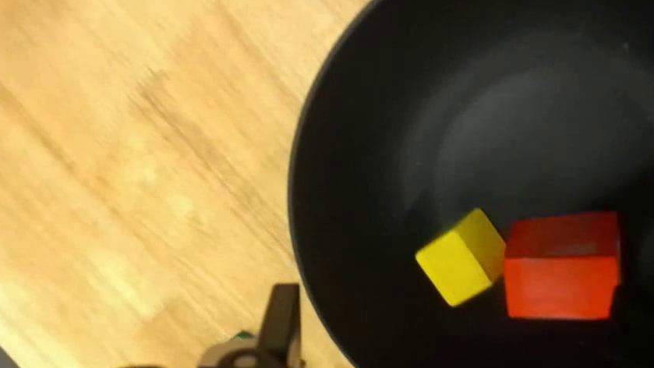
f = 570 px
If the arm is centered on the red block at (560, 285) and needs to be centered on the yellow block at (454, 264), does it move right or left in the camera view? left
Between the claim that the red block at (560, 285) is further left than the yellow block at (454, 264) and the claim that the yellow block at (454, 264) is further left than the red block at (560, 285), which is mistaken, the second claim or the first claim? the first claim
